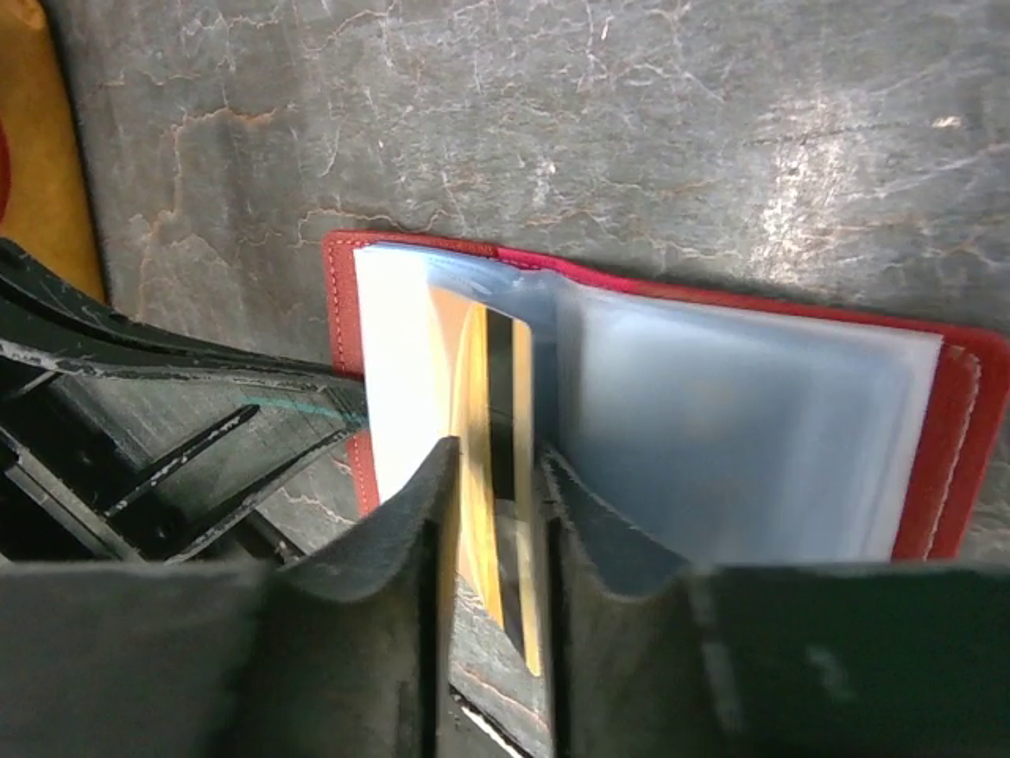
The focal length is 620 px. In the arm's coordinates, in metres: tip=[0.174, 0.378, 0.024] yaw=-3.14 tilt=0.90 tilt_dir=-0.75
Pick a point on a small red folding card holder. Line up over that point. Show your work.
Small red folding card holder: pixel (972, 363)
Spot straight below the gripper: (493, 454)
Gap right in the picture ≈ 0.087 m
Gap up in the picture ≈ 0.037 m
Picture right, in the arm's axes = (cos(yaw), sin(yaw)) = (cos(-3.14), sin(-3.14)) = (-1.000, -0.002)
Picture up, in the arm's axes = (-sin(yaw), cos(yaw)) = (0.002, -1.000)
Move = gap right × picture right + gap up × picture up = 0.087 × (-1.000, -0.002) + 0.037 × (0.002, -1.000) = (-0.087, -0.037) m
Target = tip + move = (0.174, 0.378) + (-0.087, -0.037) = (0.087, 0.341) m
Distance to move = √((-0.087)² + (-0.037)²) = 0.095 m
Lined up to begin with (within 0.02 m)? 0.095 ≥ 0.02, so no
